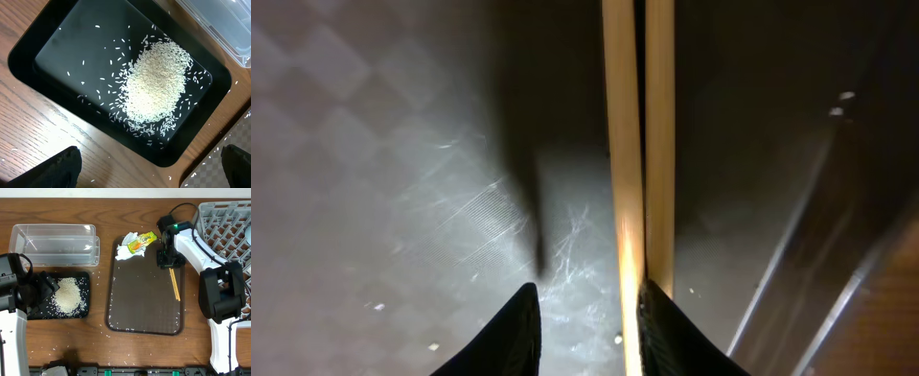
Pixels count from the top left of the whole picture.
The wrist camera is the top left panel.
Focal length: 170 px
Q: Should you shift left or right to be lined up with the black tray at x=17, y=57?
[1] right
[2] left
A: [2]
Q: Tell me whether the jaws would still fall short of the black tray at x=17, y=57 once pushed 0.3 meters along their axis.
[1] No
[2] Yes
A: [1]
